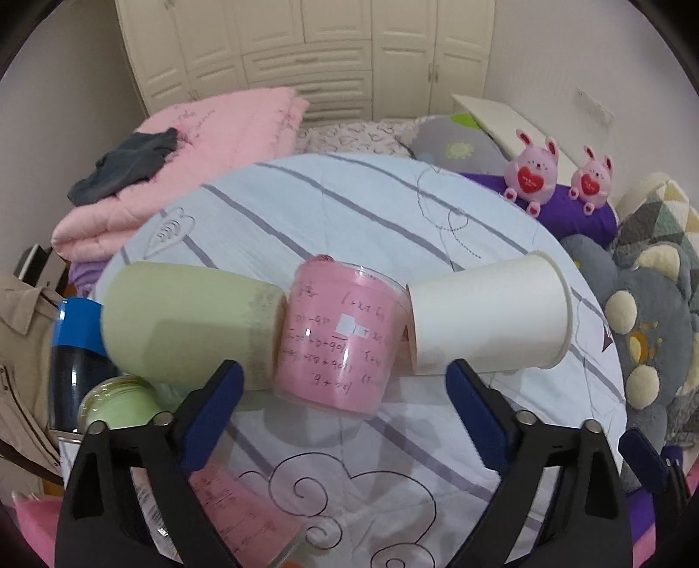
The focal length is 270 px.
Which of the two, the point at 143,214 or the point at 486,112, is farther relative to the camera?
the point at 486,112

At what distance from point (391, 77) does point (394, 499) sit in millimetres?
1910

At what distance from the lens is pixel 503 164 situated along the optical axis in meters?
0.756

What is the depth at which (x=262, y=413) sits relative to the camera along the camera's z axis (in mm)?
149

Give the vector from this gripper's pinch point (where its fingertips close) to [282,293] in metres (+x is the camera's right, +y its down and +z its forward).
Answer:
(-0.033, -0.031, 0.013)

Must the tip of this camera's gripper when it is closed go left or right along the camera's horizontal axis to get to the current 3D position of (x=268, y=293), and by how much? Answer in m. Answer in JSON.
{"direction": "left", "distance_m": 0.038}

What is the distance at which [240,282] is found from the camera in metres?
0.133

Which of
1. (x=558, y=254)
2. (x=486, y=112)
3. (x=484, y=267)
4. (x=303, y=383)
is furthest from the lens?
(x=486, y=112)

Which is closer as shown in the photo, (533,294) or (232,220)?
(533,294)

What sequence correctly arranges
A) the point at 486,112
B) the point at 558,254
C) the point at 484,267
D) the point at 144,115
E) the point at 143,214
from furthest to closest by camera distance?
the point at 144,115, the point at 486,112, the point at 143,214, the point at 558,254, the point at 484,267

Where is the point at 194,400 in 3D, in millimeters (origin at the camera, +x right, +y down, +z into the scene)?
(-50, 38, 74)

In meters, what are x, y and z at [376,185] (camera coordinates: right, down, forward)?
(0.033, -0.102, 0.256)

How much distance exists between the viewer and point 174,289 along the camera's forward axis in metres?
0.121

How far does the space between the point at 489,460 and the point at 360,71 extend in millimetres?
1864

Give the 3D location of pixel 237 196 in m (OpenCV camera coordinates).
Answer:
(-0.112, -0.096, 0.259)

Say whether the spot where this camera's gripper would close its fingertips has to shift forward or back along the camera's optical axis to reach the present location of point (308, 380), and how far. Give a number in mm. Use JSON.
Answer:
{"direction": "back", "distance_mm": 19}

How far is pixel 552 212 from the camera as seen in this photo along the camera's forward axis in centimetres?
44.2

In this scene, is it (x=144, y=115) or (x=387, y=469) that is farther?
(x=144, y=115)

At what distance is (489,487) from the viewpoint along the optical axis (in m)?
0.112

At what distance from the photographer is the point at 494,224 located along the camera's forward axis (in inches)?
8.76

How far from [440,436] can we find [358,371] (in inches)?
3.00

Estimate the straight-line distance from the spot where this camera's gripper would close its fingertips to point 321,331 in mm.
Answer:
22

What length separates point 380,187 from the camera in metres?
0.254

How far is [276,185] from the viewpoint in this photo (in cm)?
26.3

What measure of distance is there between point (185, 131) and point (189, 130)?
0.021 meters

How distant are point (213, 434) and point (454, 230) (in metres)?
0.227

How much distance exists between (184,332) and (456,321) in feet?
0.438
